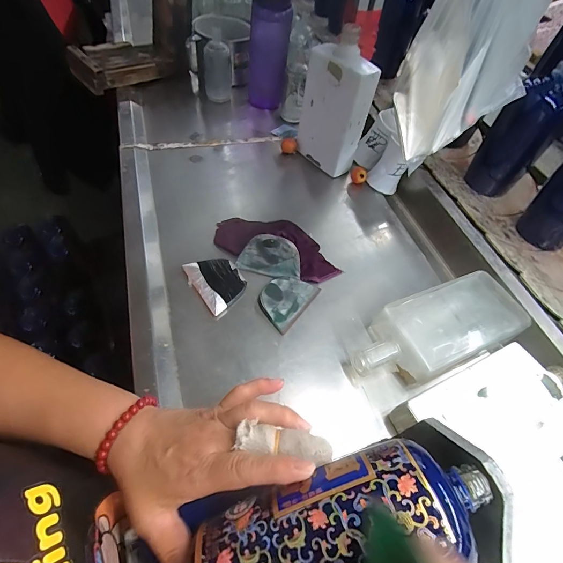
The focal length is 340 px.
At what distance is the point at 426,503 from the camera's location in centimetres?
19.5

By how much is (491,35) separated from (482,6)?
0.047 m

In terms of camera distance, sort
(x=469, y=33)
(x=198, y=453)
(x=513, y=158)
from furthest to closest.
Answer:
(x=513, y=158)
(x=469, y=33)
(x=198, y=453)

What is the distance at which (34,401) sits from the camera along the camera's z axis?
0.900 ft

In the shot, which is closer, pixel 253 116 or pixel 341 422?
pixel 341 422

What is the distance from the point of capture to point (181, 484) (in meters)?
0.230

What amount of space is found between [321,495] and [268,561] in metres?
0.045

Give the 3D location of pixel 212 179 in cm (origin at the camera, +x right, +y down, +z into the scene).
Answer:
(-11.7, -17.3, 57.7)

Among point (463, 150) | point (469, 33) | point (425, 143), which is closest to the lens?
point (469, 33)

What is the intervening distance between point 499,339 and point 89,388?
1.406 feet

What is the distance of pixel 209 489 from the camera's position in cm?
23.0

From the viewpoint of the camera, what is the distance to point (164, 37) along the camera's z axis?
748 mm

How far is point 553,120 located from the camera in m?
0.476

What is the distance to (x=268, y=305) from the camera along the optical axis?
41.9cm

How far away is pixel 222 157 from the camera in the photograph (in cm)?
61.1

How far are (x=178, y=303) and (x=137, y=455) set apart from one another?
19.9cm

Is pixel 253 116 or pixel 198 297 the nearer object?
pixel 198 297

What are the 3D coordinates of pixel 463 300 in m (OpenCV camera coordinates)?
(0.218, 0.023, 0.408)

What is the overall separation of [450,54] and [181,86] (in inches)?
23.22

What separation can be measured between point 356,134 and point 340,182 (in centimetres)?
8.6

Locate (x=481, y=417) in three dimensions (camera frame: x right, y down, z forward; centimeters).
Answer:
(19.6, 13.4, 33.3)

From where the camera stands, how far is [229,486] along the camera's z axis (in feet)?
0.744

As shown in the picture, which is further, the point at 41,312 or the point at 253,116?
the point at 41,312
